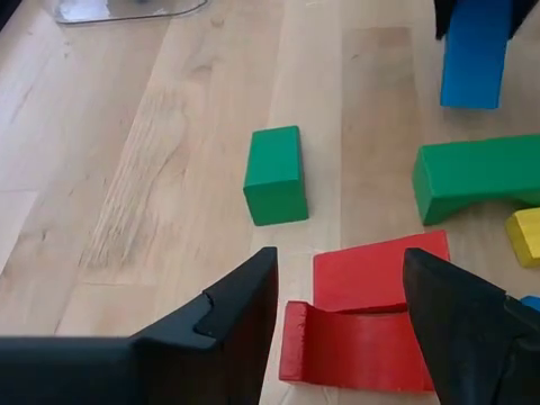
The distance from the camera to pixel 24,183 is 247 mm.
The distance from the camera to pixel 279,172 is 185 mm.
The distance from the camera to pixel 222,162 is 225 mm.
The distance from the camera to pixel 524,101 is 202 mm.
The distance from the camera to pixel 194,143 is 237 mm.
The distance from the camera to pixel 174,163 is 232 mm.
